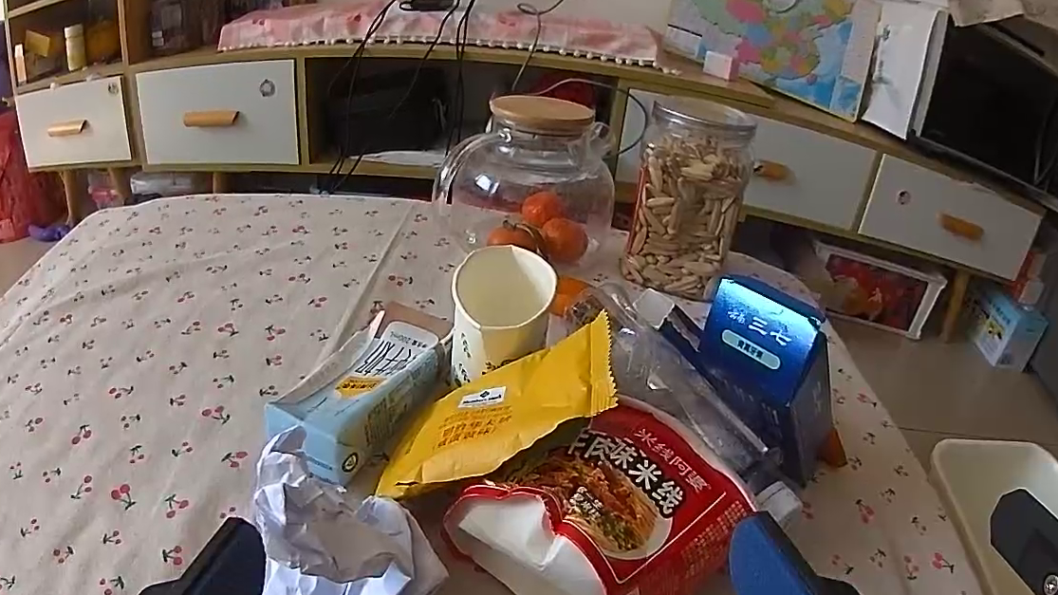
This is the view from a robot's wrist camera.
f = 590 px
Q: I need the width of the paper cup.
A: It's about 0.045 m across.
Q: How far is the blue box seen at column 765, row 340 from where the picture was taken?
A: Looks like 0.237 m.
Q: Now find how far the paper cup seen at column 501, row 288 is from the blue box seen at column 765, row 340.
A: Somewhere around 0.136 m.
Q: Which is at less depth: the red snack bag or the yellow wrapper?
A: The red snack bag is in front.
